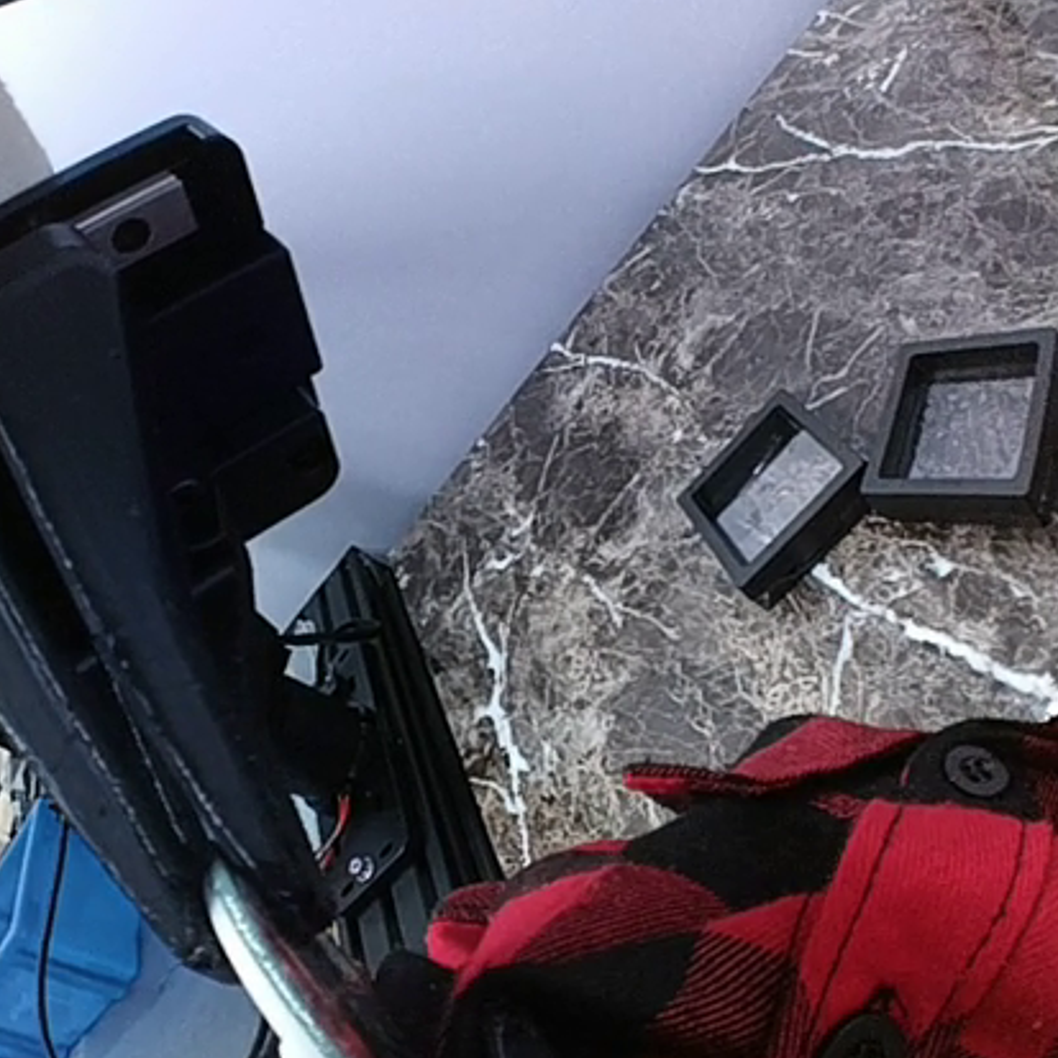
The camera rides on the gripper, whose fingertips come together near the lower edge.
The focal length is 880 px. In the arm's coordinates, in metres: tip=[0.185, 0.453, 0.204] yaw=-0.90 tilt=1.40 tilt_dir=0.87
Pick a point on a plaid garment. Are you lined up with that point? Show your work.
Plaid garment: pixel (908, 967)
Going straight down, the gripper lands at: (407, 1035)
Offset right in the image ~ 0.047 m
Offset up in the image ~ -0.002 m
Image right, in the arm's axes = (cos(yaw), sin(yaw)) = (cos(-0.90), sin(-0.90)) = (0.622, -0.783)
Image up, in the arm's axes = (-sin(yaw), cos(yaw)) = (0.783, 0.622)
Move = offset right * image right + offset up * image up = 0.047 * (0.622, -0.783) + (-0.002) * (0.783, 0.622) = (0.028, -0.038) m
Goal = tip + move = (0.185, 0.453) + (0.028, -0.038) = (0.213, 0.415) m
Length of the move = sqrt(0.028**2 + (-0.038)**2) = 0.047 m
Lined up (within 0.02 m)? 0.047 >= 0.02, so no
